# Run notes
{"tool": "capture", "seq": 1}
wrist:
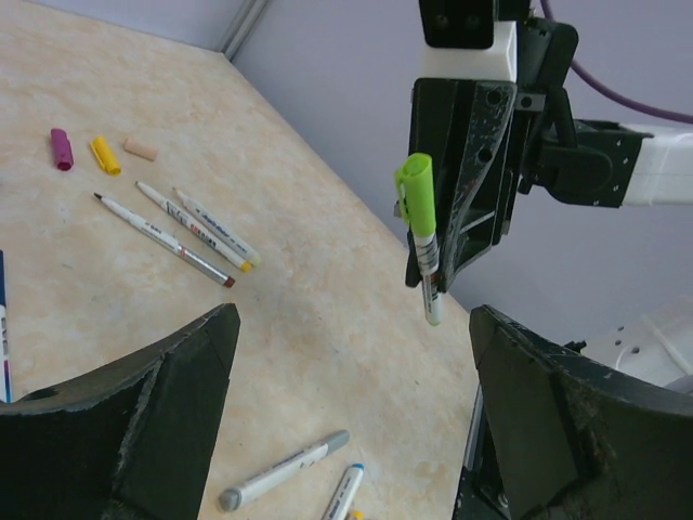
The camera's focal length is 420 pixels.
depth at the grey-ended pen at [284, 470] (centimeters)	29.2
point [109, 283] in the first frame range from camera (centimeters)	30.8
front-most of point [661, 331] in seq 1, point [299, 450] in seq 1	point [299, 450] in seq 1
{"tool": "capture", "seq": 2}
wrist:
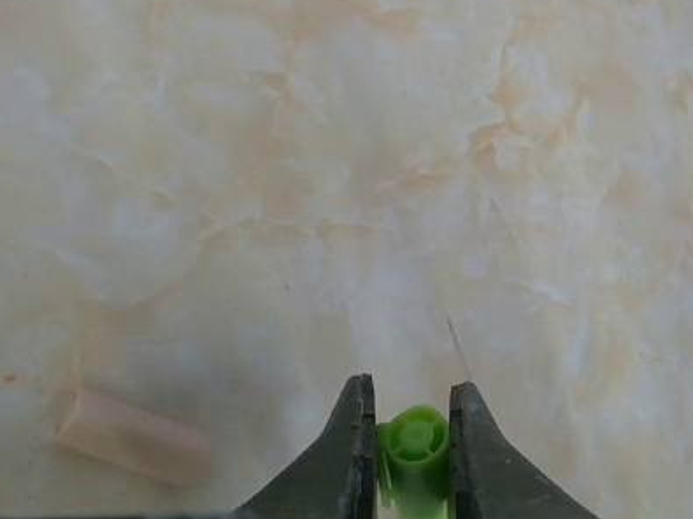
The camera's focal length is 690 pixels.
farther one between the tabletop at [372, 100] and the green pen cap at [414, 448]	tabletop
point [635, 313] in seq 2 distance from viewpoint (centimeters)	27.1
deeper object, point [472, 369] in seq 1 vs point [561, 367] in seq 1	point [472, 369] in seq 1
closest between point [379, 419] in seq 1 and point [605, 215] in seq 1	point [379, 419] in seq 1
